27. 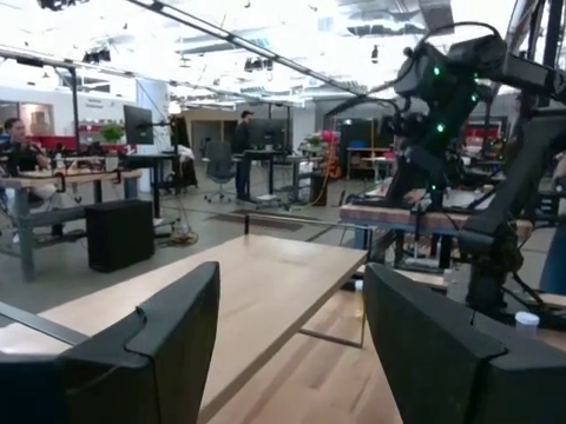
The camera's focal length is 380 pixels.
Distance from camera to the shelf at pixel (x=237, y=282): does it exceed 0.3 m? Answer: yep
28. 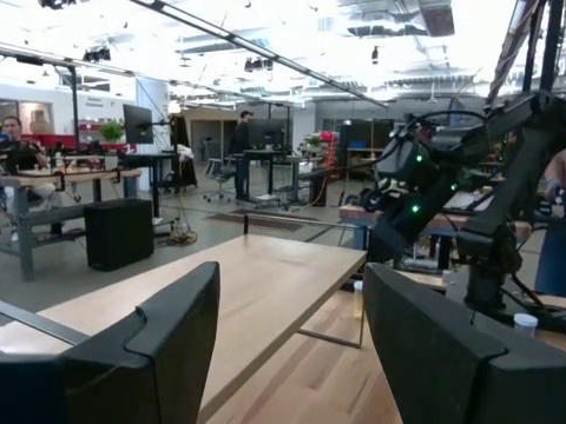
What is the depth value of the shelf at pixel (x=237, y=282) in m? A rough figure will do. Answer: About 0.4 m from the camera.
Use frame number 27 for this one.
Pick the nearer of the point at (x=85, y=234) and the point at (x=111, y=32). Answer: The point at (x=85, y=234) is closer.
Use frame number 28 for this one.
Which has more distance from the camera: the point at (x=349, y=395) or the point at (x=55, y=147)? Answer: The point at (x=55, y=147) is further.
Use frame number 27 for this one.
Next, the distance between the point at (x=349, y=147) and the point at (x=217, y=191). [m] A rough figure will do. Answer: ~2.0 m
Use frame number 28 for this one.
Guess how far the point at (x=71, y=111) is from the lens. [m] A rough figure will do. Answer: It's 4.3 m away.
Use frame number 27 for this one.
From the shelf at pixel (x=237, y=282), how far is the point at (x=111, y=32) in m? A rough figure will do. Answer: About 4.9 m.
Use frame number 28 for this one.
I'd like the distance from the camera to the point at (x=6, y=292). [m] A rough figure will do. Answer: Estimated at 2.5 m.
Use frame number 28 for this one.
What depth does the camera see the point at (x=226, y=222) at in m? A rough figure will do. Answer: Approximately 4.6 m.
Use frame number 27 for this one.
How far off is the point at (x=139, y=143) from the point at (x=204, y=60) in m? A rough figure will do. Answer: I'd say 1.3 m.
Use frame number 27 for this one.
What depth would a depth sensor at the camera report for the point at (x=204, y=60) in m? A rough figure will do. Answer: 4.6 m, roughly.
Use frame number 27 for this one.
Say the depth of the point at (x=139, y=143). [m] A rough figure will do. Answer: It's about 4.2 m away.
